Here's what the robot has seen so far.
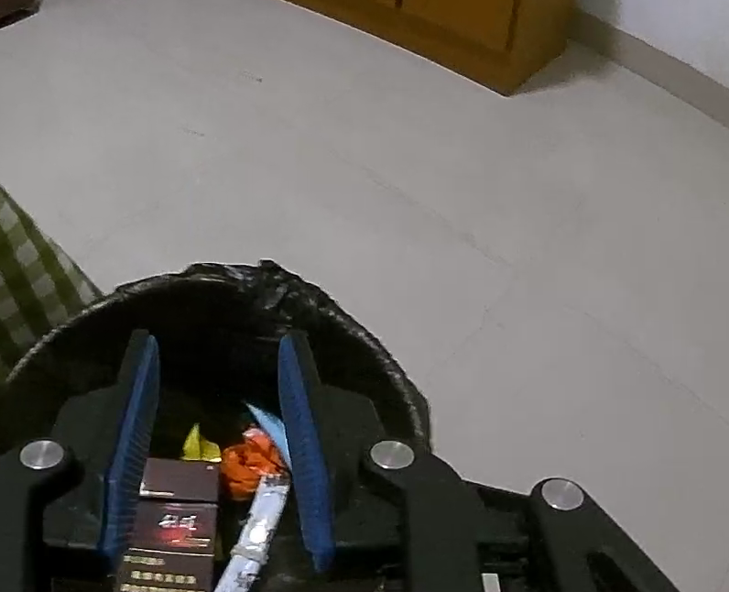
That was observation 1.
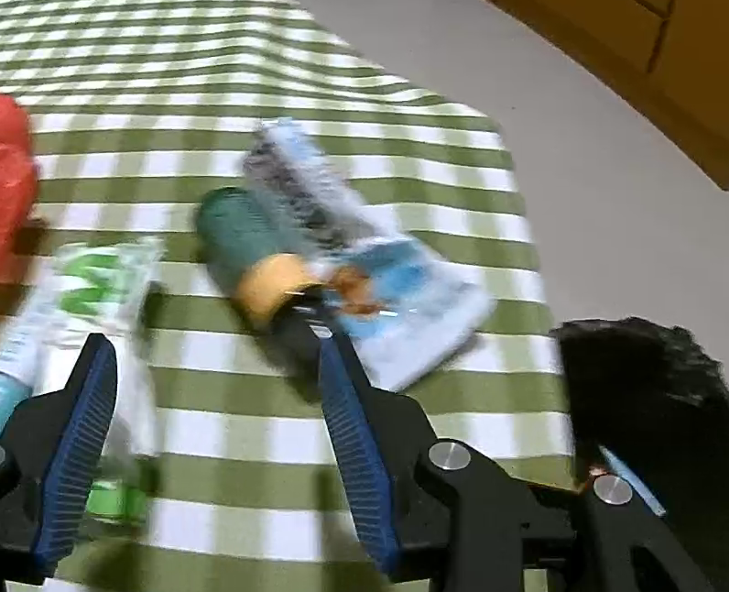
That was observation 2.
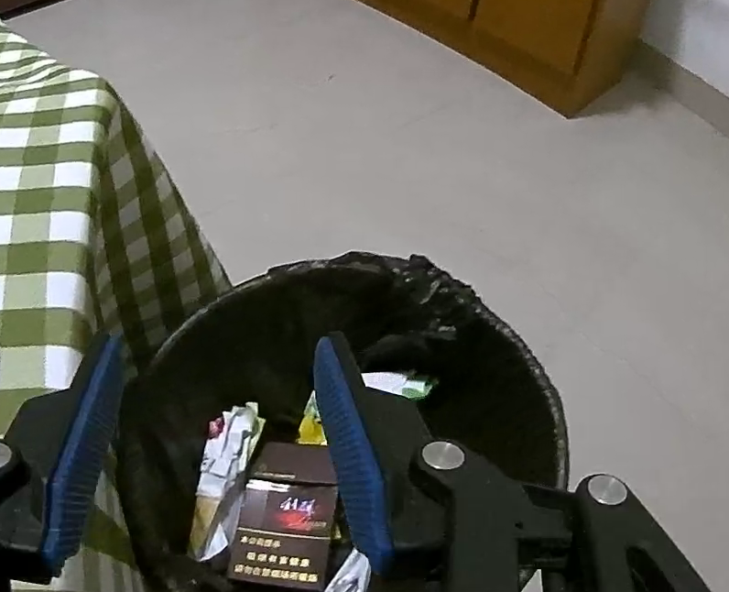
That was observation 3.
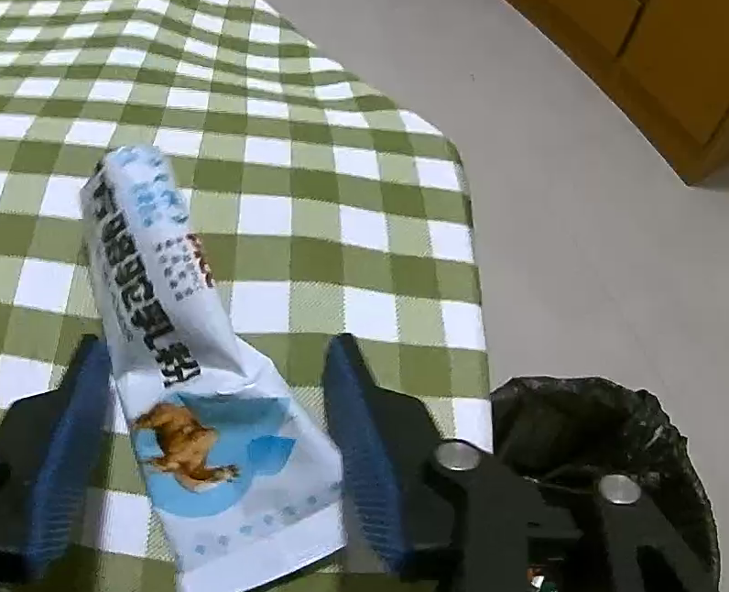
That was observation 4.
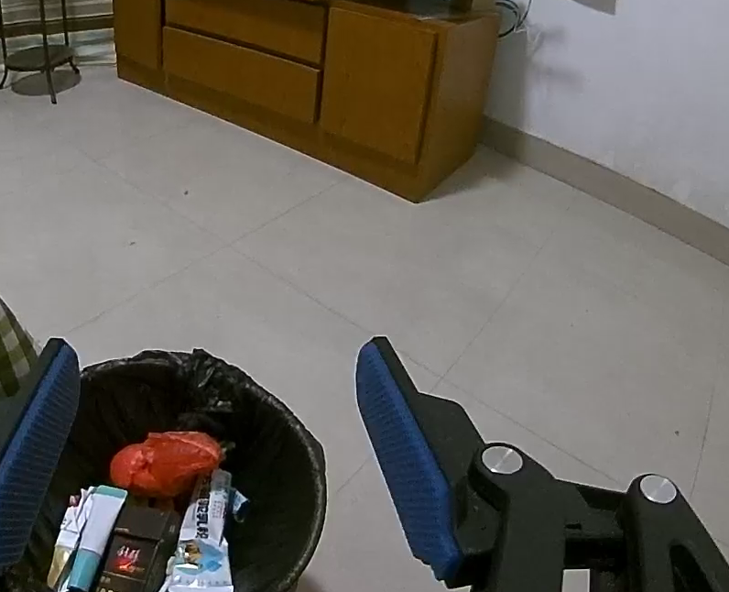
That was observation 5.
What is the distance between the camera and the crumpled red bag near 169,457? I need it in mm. About 362 millimetres.
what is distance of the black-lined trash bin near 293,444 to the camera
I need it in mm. About 360 millimetres.
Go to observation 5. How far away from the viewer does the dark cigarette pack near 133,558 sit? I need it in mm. About 327 millimetres.
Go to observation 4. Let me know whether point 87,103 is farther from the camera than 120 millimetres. Yes.
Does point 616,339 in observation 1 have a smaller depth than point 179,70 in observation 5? Yes.
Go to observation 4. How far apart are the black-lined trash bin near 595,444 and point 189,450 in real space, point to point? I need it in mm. About 254 millimetres.
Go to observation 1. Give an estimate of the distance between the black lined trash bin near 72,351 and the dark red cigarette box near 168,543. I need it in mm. About 117 millimetres.
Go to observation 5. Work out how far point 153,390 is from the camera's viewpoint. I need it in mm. About 387 millimetres.
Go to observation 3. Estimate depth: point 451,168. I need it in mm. About 1129 millimetres.
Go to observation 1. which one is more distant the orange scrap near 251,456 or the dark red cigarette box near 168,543 The orange scrap.
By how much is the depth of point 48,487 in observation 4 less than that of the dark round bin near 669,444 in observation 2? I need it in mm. 263 millimetres.
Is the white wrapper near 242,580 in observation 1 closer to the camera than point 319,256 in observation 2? No.
